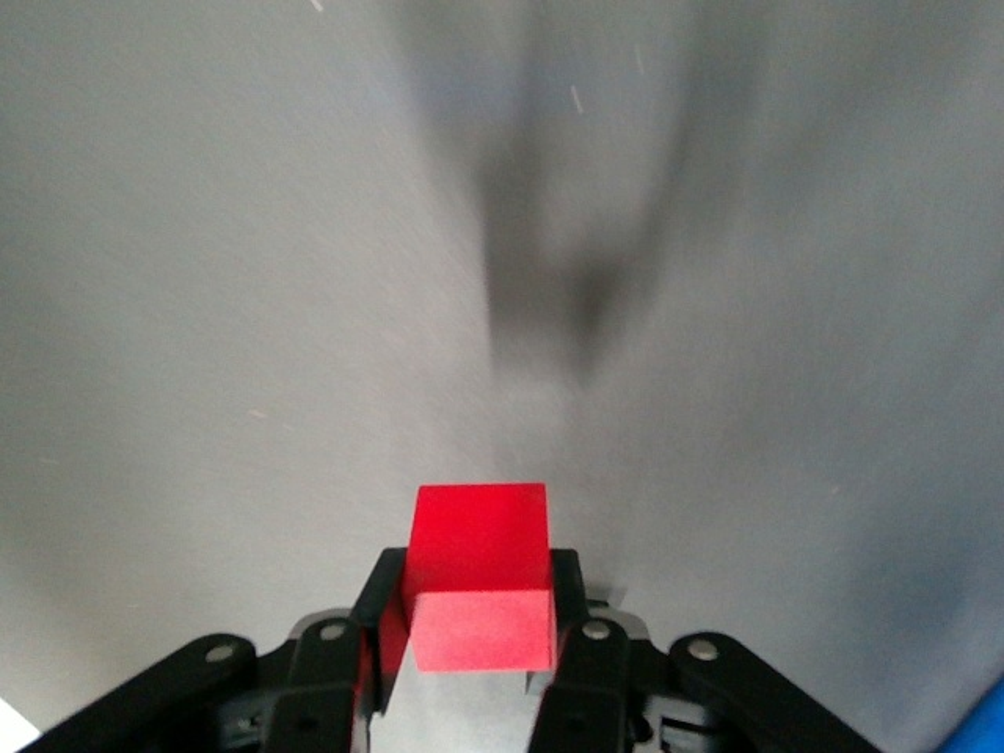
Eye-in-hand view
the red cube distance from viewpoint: 14 centimetres
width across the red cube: 3 centimetres
